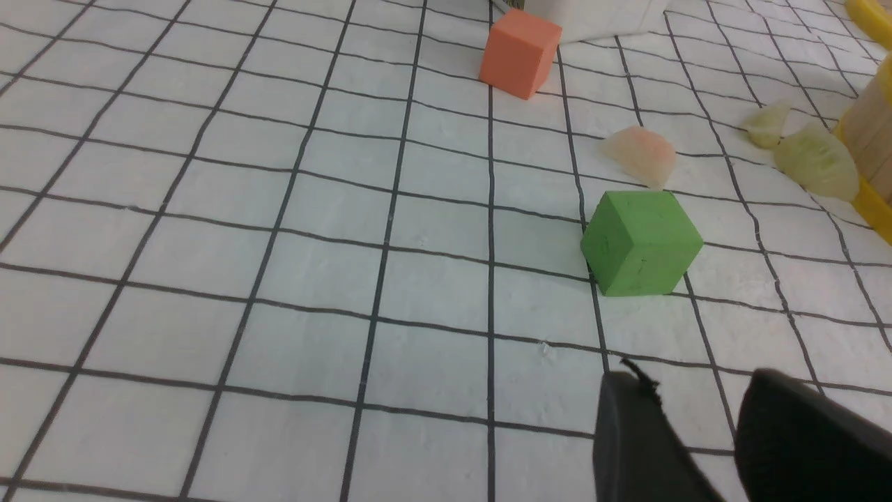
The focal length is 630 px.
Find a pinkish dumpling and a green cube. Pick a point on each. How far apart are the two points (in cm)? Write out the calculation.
Pinkish dumpling: at (640, 155), depth ≈ 36.6 cm
Green cube: at (642, 243), depth ≈ 26.6 cm
Gap in the image plane ≈ 6.1 cm
Depth gap = 36.6 - 26.6 = 10.0 cm
Total distance = √(gap in the image plane² + depth gap²) = √(6.1² + 10.0²) = 11.7 cm
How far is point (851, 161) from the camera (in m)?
0.38
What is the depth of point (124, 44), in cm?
35.3
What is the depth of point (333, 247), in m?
0.28
